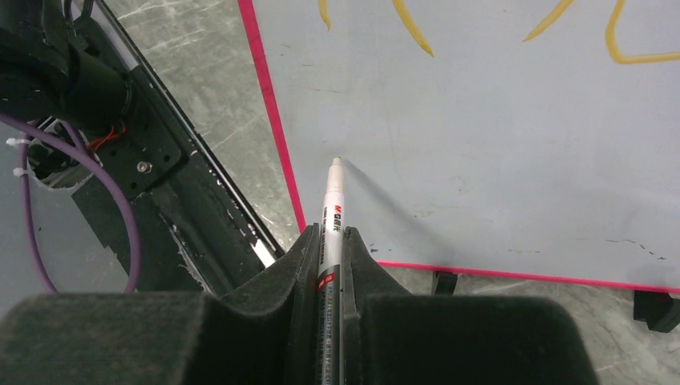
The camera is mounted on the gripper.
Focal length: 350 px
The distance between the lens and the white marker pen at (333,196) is 16 cm.
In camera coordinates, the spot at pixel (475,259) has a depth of 25 cm.
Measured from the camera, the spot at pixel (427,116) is 17 cm away.
